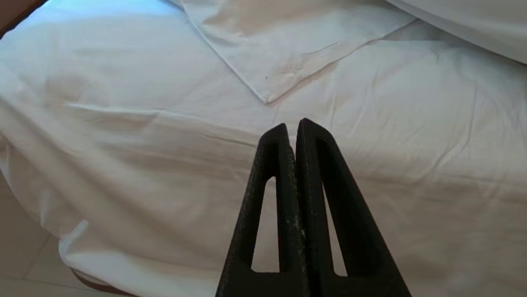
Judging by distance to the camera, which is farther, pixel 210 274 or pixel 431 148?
pixel 210 274

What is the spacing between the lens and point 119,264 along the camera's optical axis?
0.55 metres

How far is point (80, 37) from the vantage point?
503 mm

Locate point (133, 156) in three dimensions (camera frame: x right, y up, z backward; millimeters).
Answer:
(-138, -8, -467)

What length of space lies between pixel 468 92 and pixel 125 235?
0.41 m

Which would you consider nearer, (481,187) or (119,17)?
(481,187)

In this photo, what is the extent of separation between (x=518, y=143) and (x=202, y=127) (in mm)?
302

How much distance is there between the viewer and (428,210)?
44.2 centimetres

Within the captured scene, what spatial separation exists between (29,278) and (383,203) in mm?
788

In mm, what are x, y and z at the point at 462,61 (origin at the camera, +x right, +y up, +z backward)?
(216, 96, -493)

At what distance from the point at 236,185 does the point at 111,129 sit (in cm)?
14.3

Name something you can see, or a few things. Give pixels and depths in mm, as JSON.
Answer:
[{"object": "sheet", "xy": [144, 130], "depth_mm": 455}]

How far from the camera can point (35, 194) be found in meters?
0.56

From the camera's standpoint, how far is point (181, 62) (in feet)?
1.56

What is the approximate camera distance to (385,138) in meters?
0.43

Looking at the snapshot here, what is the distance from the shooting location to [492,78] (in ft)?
1.54

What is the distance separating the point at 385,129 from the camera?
0.43m
